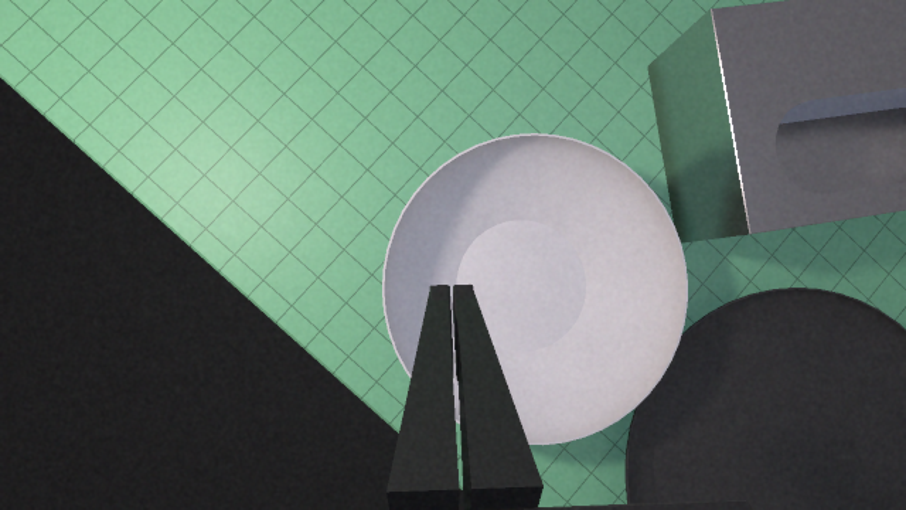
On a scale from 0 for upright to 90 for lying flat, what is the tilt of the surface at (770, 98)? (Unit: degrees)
90°
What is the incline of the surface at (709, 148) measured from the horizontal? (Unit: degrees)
90°
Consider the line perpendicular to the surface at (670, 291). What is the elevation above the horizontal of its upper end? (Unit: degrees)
28°
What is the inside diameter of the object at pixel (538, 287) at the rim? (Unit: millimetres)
166 mm
